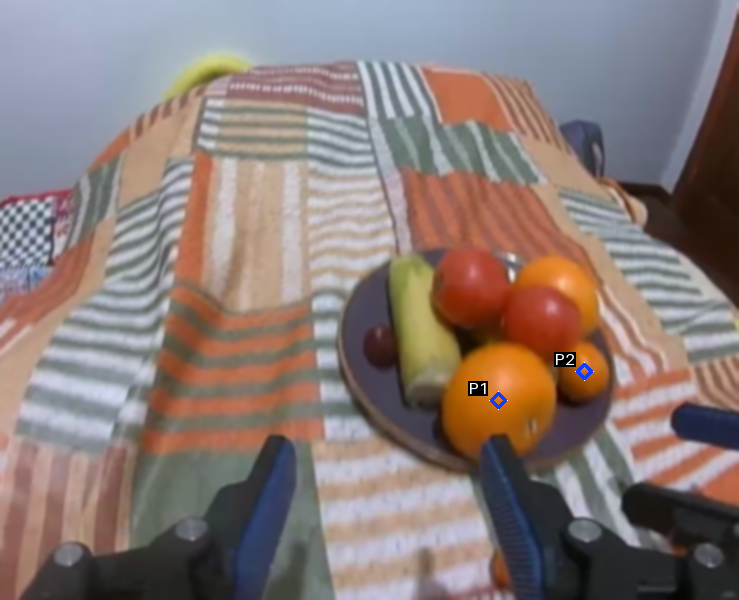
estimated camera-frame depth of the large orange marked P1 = 20.3 centimeters.
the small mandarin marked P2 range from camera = 25.2 centimeters.
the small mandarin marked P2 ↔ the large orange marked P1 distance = 8.8 centimeters.
